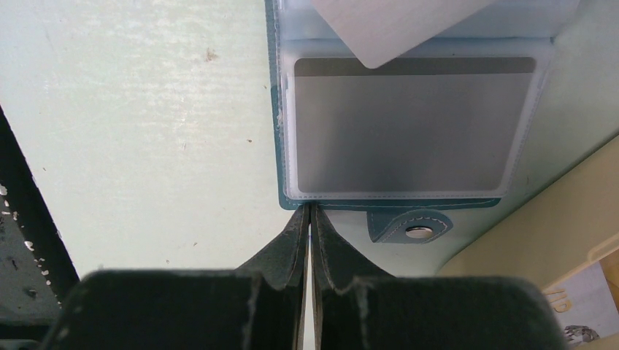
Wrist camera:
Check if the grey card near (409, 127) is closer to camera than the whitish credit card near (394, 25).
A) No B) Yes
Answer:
A) No
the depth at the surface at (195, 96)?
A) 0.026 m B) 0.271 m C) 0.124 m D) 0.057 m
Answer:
C) 0.124 m
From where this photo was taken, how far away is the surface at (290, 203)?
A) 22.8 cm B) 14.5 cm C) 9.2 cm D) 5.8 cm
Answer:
B) 14.5 cm
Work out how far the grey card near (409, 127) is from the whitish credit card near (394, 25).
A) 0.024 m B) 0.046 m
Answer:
B) 0.046 m
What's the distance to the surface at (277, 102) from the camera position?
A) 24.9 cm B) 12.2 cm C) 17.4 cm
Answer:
B) 12.2 cm
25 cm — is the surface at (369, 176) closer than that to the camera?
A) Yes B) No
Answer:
A) Yes
